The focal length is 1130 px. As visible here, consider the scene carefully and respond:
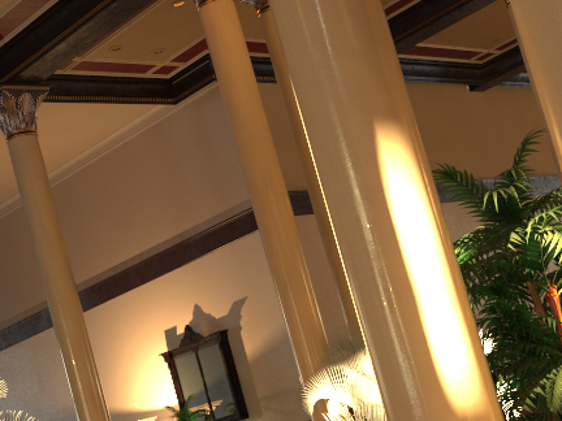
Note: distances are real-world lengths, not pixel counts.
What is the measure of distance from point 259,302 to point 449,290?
12118mm

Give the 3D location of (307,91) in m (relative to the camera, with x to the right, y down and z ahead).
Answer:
(0.08, -0.37, 3.60)

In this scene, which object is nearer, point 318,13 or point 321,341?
point 318,13

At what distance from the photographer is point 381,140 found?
3.49 m

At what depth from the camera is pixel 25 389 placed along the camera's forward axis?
19.4 m

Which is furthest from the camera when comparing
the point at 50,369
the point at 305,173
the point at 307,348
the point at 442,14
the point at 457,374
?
the point at 50,369

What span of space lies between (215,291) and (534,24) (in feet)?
43.4

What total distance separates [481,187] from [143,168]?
1316 cm

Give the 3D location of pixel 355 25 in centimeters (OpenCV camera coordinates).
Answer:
(23, -57, 357)

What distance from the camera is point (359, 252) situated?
3.48 metres

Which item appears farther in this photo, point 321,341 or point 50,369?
point 50,369

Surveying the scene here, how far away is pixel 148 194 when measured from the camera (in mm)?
16935

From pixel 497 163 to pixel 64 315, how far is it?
361 inches

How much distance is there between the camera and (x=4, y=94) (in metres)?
12.8

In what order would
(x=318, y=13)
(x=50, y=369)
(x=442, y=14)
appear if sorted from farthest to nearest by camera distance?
1. (x=50, y=369)
2. (x=442, y=14)
3. (x=318, y=13)

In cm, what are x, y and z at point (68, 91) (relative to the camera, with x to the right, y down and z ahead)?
(-260, -144, 1409)

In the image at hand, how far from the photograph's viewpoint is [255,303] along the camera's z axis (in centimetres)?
1554

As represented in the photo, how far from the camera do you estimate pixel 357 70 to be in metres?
3.53

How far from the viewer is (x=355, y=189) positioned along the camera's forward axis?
3488 millimetres

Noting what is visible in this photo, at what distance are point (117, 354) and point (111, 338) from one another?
10.9 inches

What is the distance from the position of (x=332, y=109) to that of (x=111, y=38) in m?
10.1

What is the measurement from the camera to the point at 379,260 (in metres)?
3.44

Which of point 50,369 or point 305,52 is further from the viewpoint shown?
point 50,369
